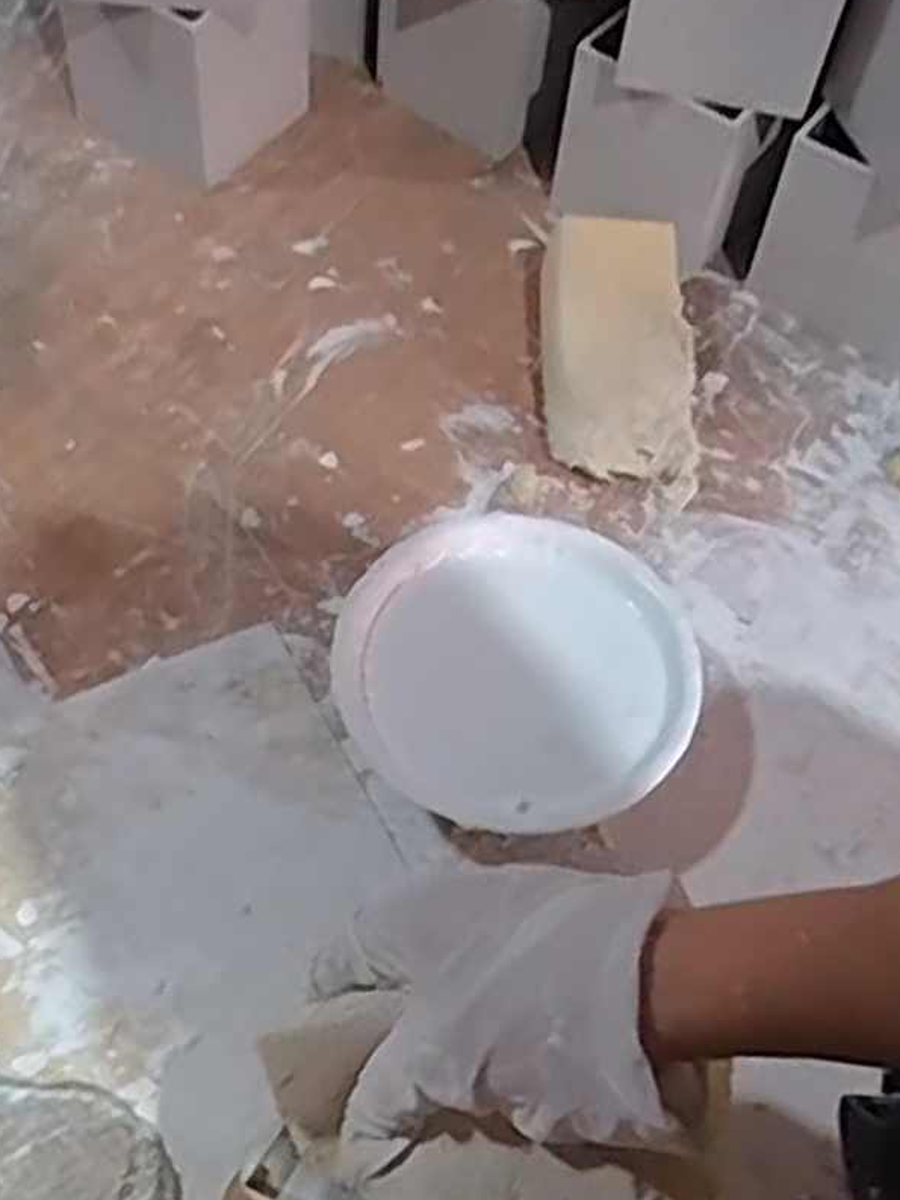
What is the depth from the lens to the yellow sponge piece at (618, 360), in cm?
70.7
